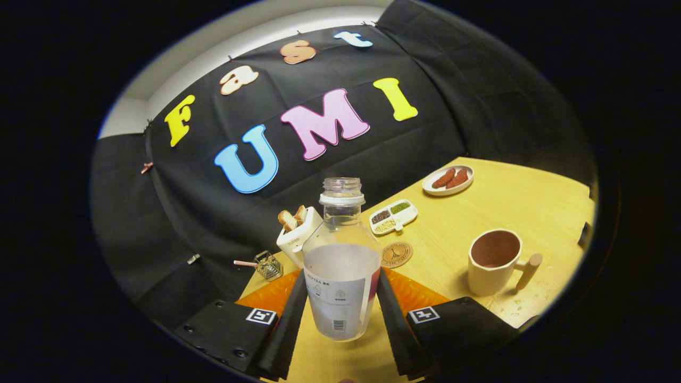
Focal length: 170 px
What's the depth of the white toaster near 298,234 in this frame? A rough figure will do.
42 centimetres from the camera.
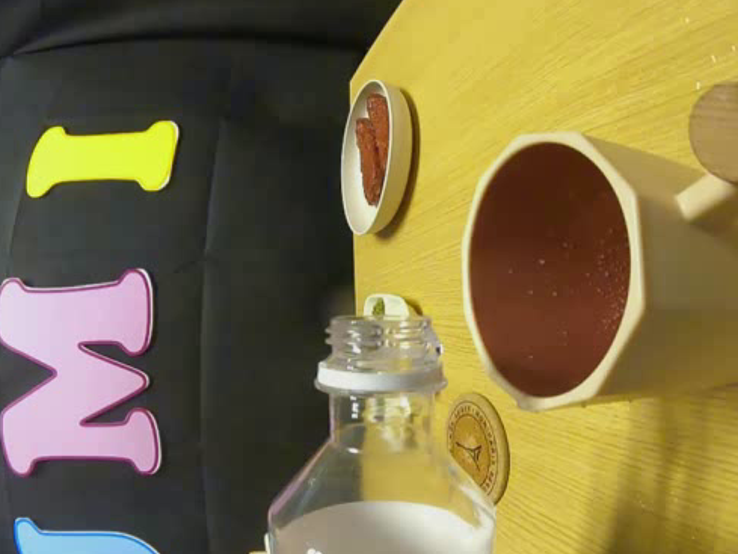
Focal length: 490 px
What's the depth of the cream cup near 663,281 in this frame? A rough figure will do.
9 centimetres from the camera.
